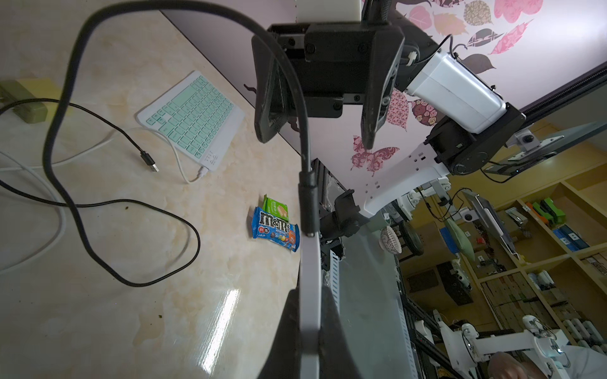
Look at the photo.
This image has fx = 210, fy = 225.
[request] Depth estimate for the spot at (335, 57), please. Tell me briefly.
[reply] Somewhere near 16.9 cm.
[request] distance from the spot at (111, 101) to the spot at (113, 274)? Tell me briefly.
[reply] Somewhere around 25.7 cm.
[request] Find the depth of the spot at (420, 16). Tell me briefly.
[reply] 55.3 cm.
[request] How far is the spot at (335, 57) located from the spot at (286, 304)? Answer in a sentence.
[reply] My estimate is 16.5 cm.
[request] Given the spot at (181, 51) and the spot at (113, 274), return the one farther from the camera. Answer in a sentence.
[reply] That would be the spot at (181, 51).
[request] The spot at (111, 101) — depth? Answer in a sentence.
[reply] The camera is 33.8 cm from the spot at (111, 101).
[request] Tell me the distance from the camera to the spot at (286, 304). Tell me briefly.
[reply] 8.1 cm from the camera.
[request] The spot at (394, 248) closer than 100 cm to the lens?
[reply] Yes
